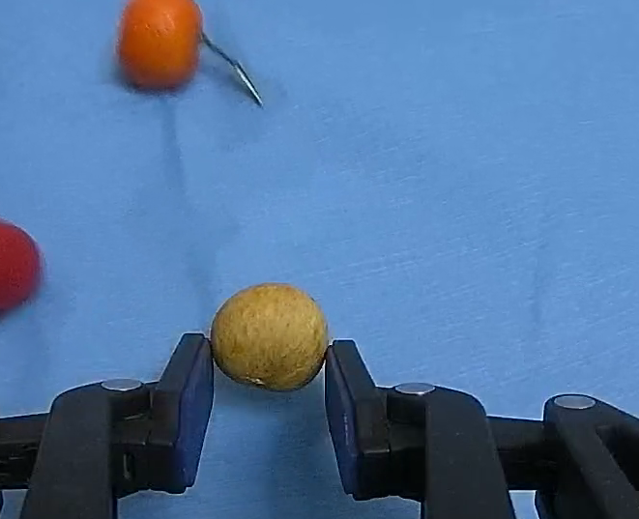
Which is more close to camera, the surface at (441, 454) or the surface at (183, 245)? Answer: The surface at (441, 454).
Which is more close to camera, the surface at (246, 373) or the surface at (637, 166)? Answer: The surface at (246, 373).
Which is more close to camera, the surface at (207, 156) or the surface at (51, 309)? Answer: The surface at (51, 309).
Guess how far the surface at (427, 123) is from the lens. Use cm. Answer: 25.0 cm.
